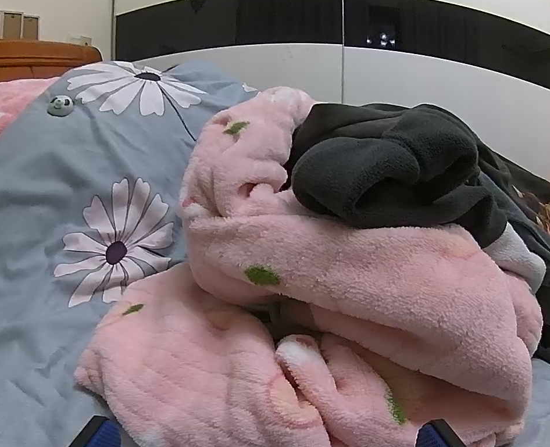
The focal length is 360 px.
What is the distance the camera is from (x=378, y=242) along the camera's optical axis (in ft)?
0.502

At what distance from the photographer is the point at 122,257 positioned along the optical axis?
34.7 cm

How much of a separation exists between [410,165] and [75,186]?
13.37 inches

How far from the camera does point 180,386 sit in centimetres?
16.6

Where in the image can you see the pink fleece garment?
[317, 311]

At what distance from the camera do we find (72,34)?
1.272m

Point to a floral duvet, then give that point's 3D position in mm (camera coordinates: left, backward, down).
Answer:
(43, 183), at (251, -335, -58)

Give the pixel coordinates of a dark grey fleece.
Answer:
(398, 172)

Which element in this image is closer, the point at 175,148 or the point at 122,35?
the point at 175,148

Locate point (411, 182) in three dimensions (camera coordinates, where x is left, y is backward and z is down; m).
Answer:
(-0.067, -0.168, -0.023)

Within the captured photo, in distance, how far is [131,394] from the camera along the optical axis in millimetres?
167

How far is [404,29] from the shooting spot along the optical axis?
130.7 cm

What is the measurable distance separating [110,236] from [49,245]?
0.229ft

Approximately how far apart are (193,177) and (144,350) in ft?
0.363

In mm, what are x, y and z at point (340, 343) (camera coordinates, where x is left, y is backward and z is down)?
(-32, -163, 57)

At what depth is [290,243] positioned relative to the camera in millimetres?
167

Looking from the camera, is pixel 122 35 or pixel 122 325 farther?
pixel 122 35

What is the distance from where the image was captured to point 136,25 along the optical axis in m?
1.495

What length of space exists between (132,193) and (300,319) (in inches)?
10.83

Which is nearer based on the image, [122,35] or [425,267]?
[425,267]
